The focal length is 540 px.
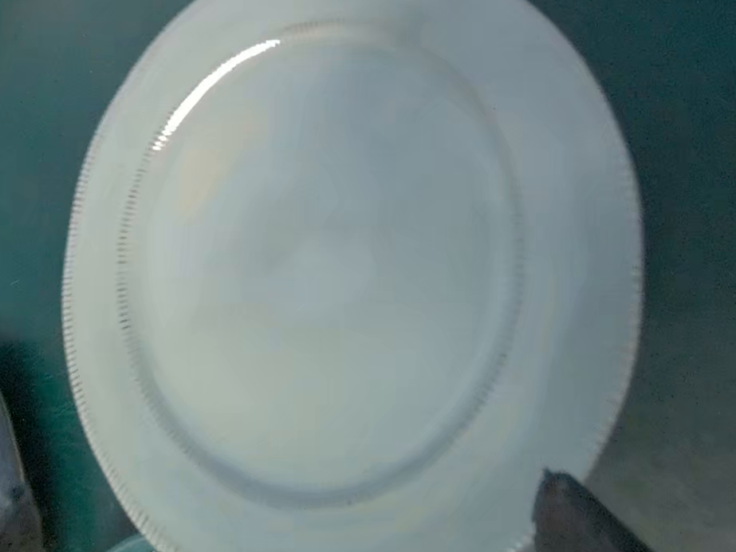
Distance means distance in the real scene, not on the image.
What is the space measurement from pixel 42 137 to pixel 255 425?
0.205m

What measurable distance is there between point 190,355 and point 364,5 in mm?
148

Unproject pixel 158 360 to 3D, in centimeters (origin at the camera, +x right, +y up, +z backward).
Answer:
(-9.0, -3.3, -22.2)

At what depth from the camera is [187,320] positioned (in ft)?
0.727

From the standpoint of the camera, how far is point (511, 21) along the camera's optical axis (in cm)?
17.2

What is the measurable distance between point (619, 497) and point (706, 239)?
0.074 meters

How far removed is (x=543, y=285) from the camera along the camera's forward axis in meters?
0.170

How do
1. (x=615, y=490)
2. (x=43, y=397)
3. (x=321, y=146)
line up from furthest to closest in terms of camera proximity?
(x=43, y=397), (x=321, y=146), (x=615, y=490)

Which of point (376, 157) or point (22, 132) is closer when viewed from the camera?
point (376, 157)

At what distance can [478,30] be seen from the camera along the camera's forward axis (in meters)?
0.179

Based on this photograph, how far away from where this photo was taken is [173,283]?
22.5 centimetres

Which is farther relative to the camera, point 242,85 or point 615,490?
point 242,85

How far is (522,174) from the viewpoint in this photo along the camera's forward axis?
0.175m

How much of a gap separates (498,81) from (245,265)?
113 millimetres

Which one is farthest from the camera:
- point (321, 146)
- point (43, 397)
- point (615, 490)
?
point (43, 397)

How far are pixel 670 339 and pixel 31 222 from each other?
297 mm

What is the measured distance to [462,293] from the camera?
0.603 feet

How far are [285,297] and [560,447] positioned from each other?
101 mm

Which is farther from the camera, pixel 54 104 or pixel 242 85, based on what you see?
pixel 54 104

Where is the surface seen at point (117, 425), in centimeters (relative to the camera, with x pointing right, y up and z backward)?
(-10.4, -5.7, -21.6)

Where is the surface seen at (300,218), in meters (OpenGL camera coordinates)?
(-0.028, 0.022, -0.209)

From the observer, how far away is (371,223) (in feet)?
0.652

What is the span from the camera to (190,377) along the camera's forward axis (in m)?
0.217
